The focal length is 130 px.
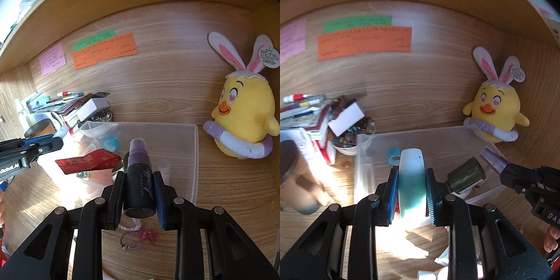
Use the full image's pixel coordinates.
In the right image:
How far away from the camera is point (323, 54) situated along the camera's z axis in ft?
0.579

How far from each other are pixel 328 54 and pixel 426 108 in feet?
0.962

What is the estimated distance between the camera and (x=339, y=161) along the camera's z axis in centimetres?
25.7

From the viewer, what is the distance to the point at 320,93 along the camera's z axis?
0.226 metres

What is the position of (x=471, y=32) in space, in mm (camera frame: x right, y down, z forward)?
(146, -292, 252)

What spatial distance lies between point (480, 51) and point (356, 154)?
1.269 feet

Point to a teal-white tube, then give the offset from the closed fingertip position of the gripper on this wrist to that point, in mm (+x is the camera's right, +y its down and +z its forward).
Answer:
(411, 181), offset (1, 0, -22)

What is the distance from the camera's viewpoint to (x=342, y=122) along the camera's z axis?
223 mm

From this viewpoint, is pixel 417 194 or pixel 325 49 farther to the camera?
pixel 325 49

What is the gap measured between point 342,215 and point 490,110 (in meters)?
0.358

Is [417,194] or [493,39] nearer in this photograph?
[417,194]

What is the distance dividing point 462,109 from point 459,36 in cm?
23.5

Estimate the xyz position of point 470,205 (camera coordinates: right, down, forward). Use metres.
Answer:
(0.034, 0.043, 0.076)

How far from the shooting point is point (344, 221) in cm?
6.0

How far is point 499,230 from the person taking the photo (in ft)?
0.165

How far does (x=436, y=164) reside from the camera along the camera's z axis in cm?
28.7

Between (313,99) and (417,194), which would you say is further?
(313,99)

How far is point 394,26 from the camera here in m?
0.199
